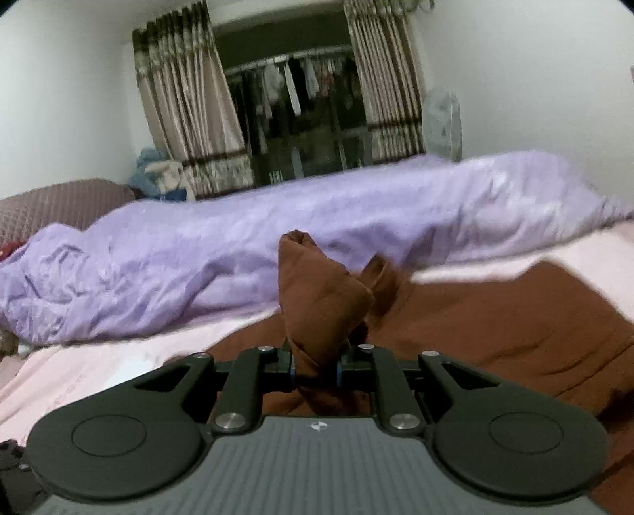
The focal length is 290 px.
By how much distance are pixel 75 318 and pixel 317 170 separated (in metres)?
3.058

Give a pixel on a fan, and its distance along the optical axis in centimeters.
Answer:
(442, 123), 200.2 centimeters

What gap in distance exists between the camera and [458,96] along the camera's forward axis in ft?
5.922

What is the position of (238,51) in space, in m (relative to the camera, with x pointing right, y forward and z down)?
(-0.772, 2.258, -2.072)

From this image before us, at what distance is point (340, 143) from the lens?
307.5 centimetres

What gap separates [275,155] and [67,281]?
283.9 centimetres

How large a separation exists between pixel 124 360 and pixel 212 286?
0.197 meters

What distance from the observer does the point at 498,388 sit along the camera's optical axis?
61 millimetres

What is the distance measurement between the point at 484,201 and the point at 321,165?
2864 millimetres

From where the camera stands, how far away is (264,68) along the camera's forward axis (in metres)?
2.467

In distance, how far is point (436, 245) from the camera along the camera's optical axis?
0.446 metres

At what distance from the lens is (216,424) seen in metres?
0.054

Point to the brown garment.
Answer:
(321,305)

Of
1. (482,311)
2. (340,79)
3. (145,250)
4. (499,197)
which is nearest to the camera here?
(482,311)

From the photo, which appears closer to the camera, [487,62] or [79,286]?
[79,286]

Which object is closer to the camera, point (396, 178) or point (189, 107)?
point (396, 178)

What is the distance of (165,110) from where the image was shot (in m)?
2.061

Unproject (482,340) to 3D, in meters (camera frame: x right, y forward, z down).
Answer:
(0.160, 0.248, 0.073)

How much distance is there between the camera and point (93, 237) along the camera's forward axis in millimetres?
873
